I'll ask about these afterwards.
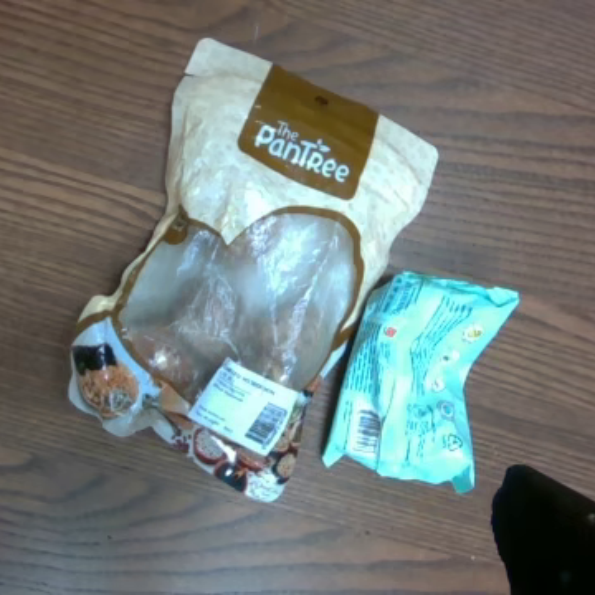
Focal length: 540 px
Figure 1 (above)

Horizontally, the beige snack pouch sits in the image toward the left.
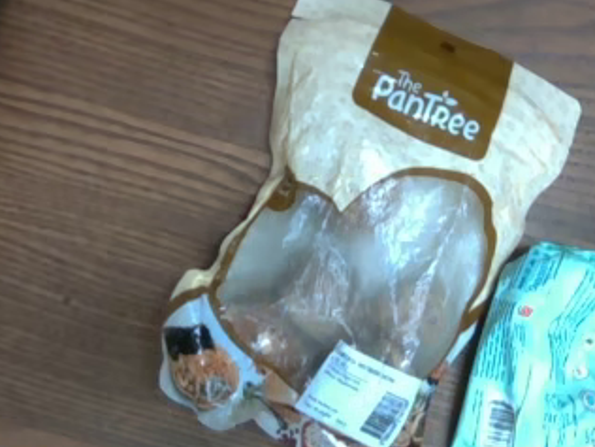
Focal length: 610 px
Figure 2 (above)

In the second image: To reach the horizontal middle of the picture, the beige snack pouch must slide left.
